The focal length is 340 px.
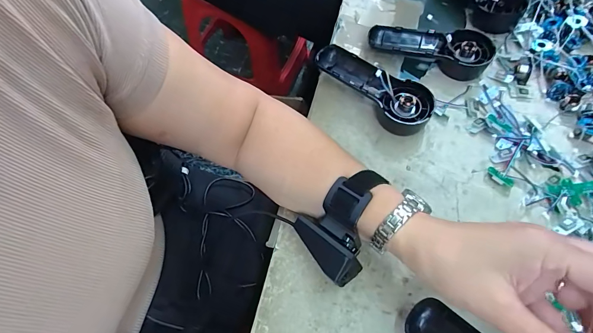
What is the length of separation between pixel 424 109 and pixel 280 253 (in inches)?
9.01

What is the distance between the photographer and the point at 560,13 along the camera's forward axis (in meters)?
0.470

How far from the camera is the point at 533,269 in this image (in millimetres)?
221

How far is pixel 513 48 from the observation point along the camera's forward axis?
458 millimetres

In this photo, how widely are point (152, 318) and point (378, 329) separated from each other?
22.5 centimetres

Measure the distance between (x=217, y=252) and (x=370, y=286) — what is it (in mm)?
198

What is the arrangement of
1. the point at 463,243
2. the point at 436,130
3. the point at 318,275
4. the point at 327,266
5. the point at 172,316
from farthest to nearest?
1. the point at 436,130
2. the point at 172,316
3. the point at 318,275
4. the point at 327,266
5. the point at 463,243

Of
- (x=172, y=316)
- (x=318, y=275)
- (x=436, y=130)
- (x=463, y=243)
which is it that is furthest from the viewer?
(x=436, y=130)

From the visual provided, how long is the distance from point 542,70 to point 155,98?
1.515 feet

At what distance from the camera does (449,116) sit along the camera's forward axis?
0.411m

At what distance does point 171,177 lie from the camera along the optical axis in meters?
0.409

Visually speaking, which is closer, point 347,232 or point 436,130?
point 347,232

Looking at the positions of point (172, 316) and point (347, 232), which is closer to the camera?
point (347, 232)

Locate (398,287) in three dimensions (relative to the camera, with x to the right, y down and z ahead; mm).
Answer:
(97, 116, 327)

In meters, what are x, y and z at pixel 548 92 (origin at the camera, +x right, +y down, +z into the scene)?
(0.308, -0.091, 0.419)

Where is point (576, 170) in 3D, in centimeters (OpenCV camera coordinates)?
(30.7, 0.4, 37.6)

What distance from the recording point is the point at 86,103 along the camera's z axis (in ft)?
0.657

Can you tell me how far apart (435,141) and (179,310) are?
346mm

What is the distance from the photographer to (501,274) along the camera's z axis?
219mm

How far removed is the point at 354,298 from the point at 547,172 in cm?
25.3

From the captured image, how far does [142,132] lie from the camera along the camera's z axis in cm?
27.9

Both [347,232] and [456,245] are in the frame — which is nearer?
[456,245]

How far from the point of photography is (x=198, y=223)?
0.426m
